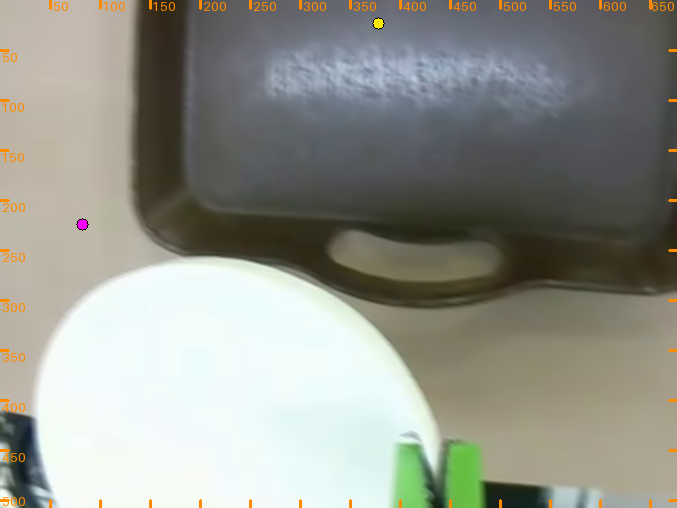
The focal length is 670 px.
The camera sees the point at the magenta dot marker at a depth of 0.37 m.
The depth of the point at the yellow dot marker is 0.31 m.
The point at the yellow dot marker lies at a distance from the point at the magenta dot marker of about 0.20 m.
